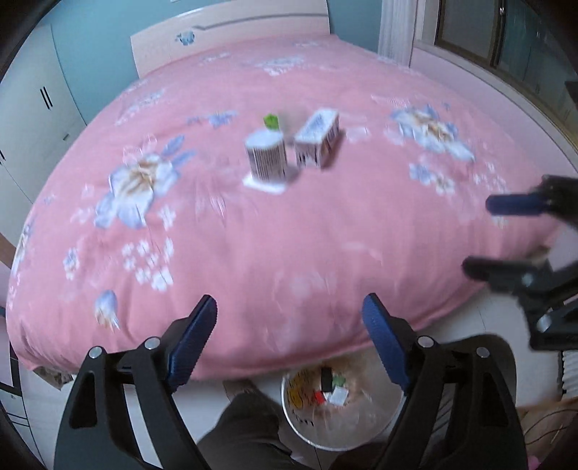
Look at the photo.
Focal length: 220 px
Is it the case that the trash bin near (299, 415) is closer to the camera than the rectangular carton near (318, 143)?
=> No.
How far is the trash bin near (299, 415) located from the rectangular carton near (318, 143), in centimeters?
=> 52.9
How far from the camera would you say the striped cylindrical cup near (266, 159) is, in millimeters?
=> 253
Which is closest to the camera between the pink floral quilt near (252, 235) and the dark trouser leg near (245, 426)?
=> pink floral quilt
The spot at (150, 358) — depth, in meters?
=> 0.062
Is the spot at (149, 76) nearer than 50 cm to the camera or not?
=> No.
